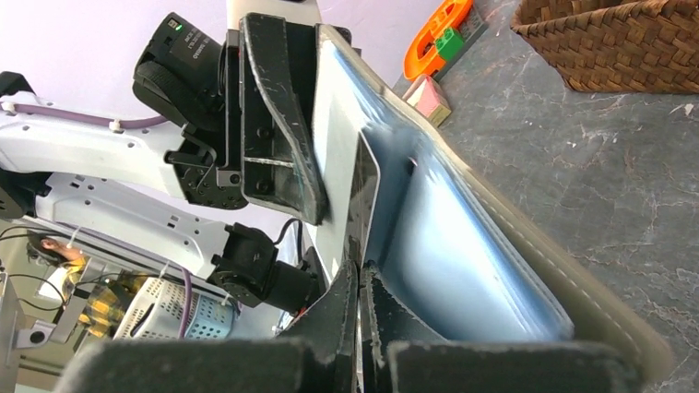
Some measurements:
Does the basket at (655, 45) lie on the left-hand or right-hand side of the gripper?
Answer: Right.
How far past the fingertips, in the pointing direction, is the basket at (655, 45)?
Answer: Roughly 13.3 cm.
